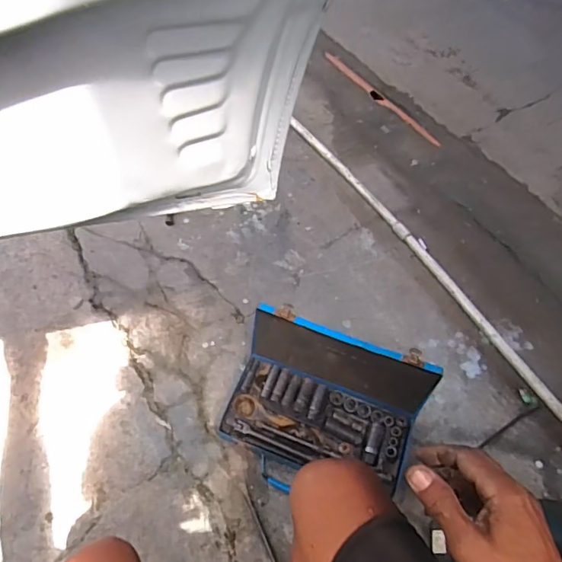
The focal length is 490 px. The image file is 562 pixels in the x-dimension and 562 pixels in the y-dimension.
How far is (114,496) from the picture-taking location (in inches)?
30.44

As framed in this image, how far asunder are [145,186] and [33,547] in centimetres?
65.6

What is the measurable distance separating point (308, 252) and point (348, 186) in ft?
0.709

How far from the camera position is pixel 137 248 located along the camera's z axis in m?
1.039

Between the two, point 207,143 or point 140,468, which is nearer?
point 207,143

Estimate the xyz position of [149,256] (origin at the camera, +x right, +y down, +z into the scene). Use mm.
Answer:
(-277, -52, 1028)

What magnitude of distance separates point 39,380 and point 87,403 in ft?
0.343

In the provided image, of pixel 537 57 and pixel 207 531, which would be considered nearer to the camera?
pixel 207 531

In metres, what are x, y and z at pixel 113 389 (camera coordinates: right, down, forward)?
(-0.298, 0.193, 0.868)

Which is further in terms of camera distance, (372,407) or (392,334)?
(392,334)

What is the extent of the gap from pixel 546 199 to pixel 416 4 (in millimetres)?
788

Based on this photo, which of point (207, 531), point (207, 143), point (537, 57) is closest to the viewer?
point (207, 143)

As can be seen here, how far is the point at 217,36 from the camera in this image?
11.14 inches

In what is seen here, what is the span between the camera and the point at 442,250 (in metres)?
1.095

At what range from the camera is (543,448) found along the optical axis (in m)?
0.829

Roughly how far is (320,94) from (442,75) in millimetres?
384

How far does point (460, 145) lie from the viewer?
124.6 cm

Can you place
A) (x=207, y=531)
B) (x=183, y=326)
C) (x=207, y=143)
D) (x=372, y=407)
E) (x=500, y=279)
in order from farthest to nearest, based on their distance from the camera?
(x=500, y=279) → (x=183, y=326) → (x=372, y=407) → (x=207, y=531) → (x=207, y=143)

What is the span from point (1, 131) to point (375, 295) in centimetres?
81.9

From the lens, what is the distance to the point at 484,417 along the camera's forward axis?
86.5 centimetres

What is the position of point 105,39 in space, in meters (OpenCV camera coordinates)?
(-0.094, -0.129, 0.261)

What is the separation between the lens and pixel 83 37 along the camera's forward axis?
25.1cm

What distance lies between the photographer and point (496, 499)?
0.360 metres
